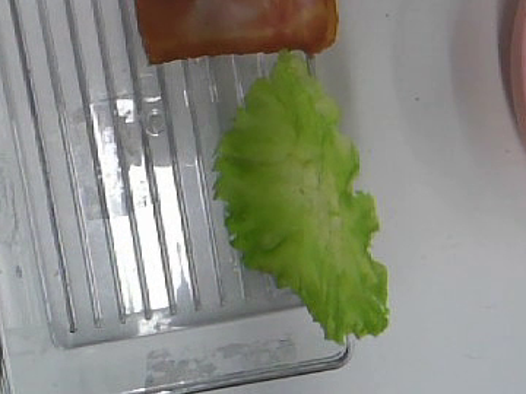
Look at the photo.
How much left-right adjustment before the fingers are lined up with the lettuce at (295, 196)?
Right 10 millimeters.
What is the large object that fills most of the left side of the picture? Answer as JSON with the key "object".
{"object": "tray"}
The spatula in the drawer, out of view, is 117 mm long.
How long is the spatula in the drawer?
The spatula in the drawer is 117 mm long.
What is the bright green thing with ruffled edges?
A lettuce leaf
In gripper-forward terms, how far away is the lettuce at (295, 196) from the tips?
Around 169 millimeters.
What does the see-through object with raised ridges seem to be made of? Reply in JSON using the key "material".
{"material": "plastic"}
